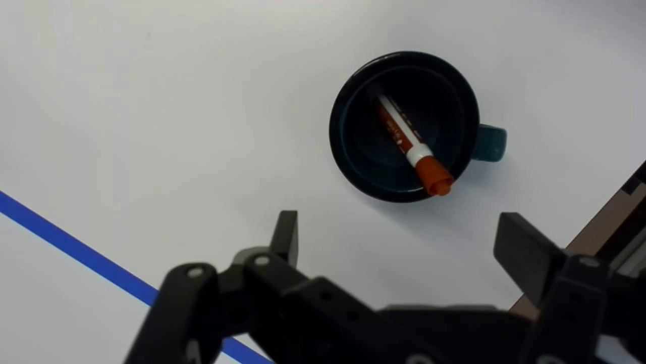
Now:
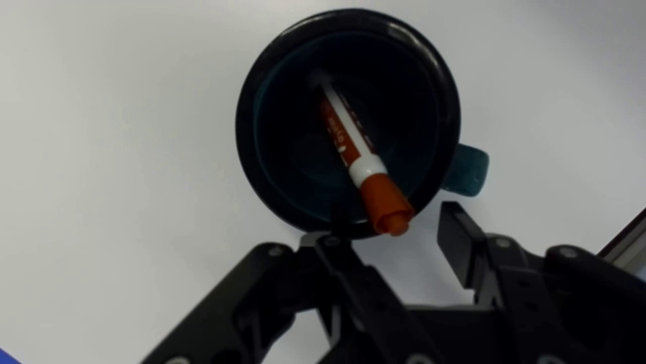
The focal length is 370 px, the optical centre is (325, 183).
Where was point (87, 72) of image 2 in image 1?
[210, 108]
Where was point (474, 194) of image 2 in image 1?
[498, 160]
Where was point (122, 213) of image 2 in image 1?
[245, 203]
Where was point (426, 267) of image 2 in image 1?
[472, 217]
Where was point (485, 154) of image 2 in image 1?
[503, 131]
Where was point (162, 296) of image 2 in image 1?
hidden
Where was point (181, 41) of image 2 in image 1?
[271, 76]
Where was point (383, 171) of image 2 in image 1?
[430, 154]
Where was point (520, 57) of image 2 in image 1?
[530, 45]
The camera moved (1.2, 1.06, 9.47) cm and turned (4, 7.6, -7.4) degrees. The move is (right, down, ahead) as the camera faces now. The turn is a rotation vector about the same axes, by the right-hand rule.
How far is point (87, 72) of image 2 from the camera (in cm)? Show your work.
Match in image 1: (210, 108)
Lens distortion: small
Corrected for the turn = (210, 108) rotated by (-4, -7.6, 7.4) degrees = (165, 114)
Shift in x = 165 − 87 = 78 px
Pixels from centre = 165 − 325 = -160 px
Depth = (focal length × move right − pixels from centre × move ahead) ÷ shift = (370 × 1.2 − (-160) × 9.47) ÷ 78 = (444 − (-1515.2)) ÷ 78 = 1959.2 ÷ 78 = 25.1 cm
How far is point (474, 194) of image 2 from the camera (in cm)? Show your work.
Match in image 1: (498, 160)
Lens distortion: small
Corrected for the turn = (498, 160) rotated by (-4, -7.6, 7.4) degrees = (441, 205)
Shift in x = 441 − 474 = -33 px
Pixels from centre = 441 − 325 = 116 px
Depth = (focal length × move right − pixels from centre × move ahead) ÷ shift = (370 × 1.2 − 116 × 9.47) ÷ (-33) = (444 − 1098.52) ÷ (-33) = -654.52 ÷ (-33) = 19.8 cm
